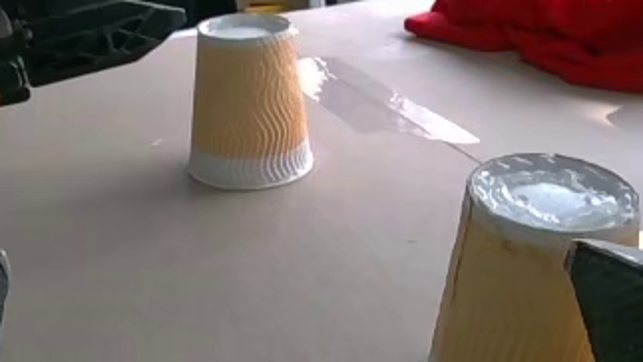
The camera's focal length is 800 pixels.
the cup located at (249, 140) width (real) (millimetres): 60
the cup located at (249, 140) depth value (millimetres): 429
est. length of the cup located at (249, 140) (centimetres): 9.7
